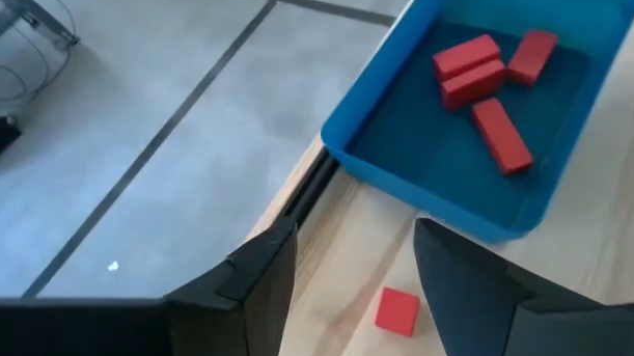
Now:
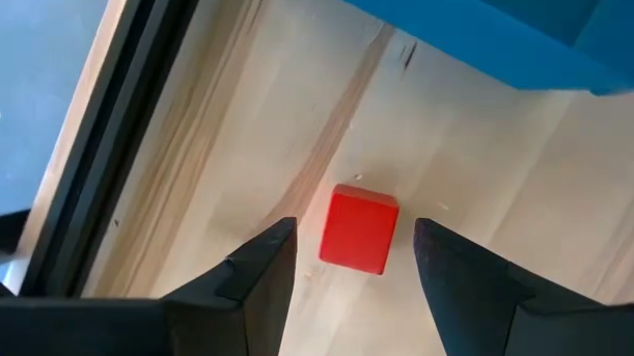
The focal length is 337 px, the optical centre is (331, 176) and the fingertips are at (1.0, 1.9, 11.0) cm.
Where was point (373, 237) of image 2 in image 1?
[405, 313]
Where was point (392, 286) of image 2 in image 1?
[419, 348]
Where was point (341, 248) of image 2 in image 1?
[387, 319]
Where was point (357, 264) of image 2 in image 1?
[396, 328]
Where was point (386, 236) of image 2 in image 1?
[412, 312]
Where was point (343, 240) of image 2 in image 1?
[388, 315]
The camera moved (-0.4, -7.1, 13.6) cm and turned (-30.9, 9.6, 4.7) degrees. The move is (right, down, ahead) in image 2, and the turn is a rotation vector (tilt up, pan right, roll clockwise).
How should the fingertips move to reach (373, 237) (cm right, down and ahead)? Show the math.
Same point in image 1: (405, 313)
Lens distortion: small
Without the rotation = (405, 313) rotated by (30.9, -9.6, -4.7) degrees = (346, 119)
Parallax in y = 119 − 237 = -118 px
Pixels from centre = 119 − 176 = -57 px
Depth = (focal length × move down − pixels from centre × move ahead) / parallax = (337 × (-7.1) − (-57) × 13.6) / (-118) = (-2392.7 − (-775.2)) / (-118) = -1617.5 / (-118) = 13.7 cm
Right of the camera = (x − centre x) × depth / focal length = (373 − 331) × 13.7 / 337 = 1.7 cm
Down from the camera = (y − centre y) × depth / focal length = (237 − 176) × 13.7 / 337 = 2.5 cm
Offset = (right, down, depth) − fingertips = (1.7, 2.5, 13.7) − (1.0, 1.9, 11.0) = (0.7, 0.6, 2.7) cm
Would closing now pinch that exact spot? no
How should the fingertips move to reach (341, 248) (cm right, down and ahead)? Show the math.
Same point in image 1: (387, 319)
Lens distortion: small
Without the rotation = (387, 319) rotated by (30.9, -9.6, -4.7) degrees = (330, 126)
Parallax in y = 126 − 248 = -122 px
Pixels from centre = 126 − 176 = -50 px
Depth = (focal length × move down − pixels from centre × move ahead) / parallax = (337 × (-7.1) − (-50) × 13.6) / (-122) = (-2392.7 − (-680)) / (-122) = -1712.7 / (-122) = 14.0 cm
Right of the camera = (x − centre x) × depth / focal length = (341 − 331) × 14.0 / 337 = 0.4 cm
Down from the camera = (y − centre y) × depth / focal length = (248 − 176) × 14.0 / 337 = 3.0 cm
Offset = (right, down, depth) − fingertips = (0.4, 3.0, 14.0) − (1.0, 1.9, 11.0) = (-0.6, 1.1, 3.0) cm
Would closing now pinch that exact spot? no
